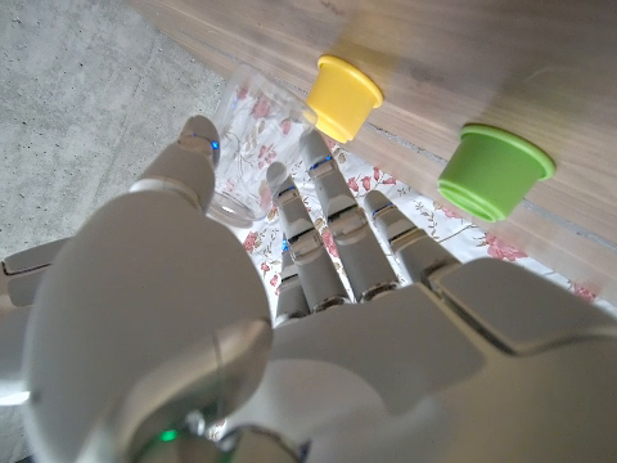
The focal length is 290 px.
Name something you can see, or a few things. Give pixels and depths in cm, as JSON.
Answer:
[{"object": "green cup", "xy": [496, 167], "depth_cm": 15.6}]

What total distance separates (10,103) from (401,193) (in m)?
0.758

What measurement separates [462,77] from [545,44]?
0.134ft

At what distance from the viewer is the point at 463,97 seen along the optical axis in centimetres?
14.7

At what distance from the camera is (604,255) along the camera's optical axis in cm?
24.0

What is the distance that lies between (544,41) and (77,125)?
0.791 metres

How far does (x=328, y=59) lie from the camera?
19.6cm

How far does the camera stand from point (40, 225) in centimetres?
63.4

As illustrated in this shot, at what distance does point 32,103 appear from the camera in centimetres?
52.4

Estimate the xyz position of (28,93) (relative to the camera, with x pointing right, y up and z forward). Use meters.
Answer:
(-0.549, 0.249, 0.513)

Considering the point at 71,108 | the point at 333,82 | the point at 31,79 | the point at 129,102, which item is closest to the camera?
the point at 333,82

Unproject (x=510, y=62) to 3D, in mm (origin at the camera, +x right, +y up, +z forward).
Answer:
(69, 53, 107)

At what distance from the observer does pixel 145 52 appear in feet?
2.069

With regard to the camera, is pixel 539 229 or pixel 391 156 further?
pixel 391 156

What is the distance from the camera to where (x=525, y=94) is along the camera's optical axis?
0.119 metres

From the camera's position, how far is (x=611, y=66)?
0.288 feet

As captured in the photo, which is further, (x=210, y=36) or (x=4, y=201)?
(x=4, y=201)

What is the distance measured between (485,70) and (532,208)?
16.2cm
